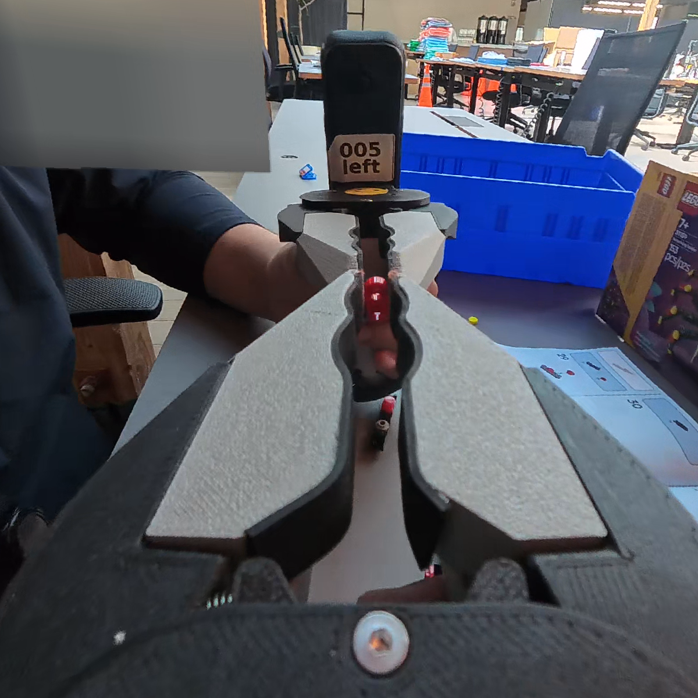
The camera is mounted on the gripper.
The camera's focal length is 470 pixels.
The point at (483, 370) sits 0.093 meters from the camera.
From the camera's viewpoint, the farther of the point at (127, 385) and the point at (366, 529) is the point at (127, 385).
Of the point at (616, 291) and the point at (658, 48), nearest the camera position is the point at (616, 291).
